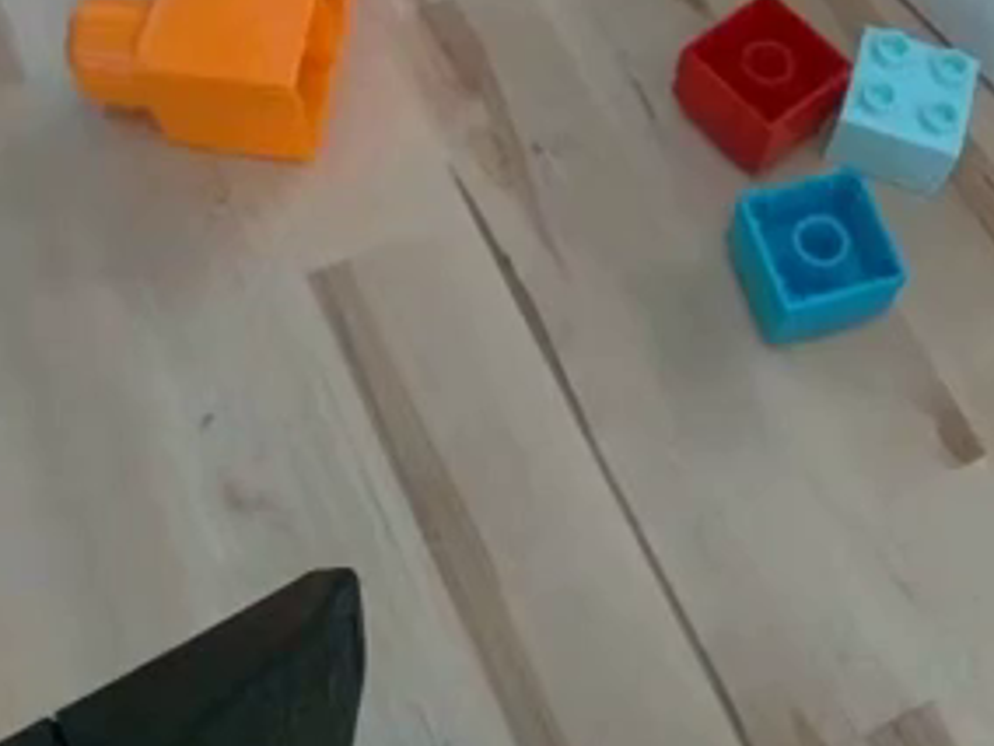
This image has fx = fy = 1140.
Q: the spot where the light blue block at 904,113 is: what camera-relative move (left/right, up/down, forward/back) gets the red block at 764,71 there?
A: Right 1.4 in / down 0.5 in / back 0.1 in
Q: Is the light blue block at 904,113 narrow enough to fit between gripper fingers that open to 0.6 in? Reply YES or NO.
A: NO
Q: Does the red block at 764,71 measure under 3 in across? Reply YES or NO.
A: YES
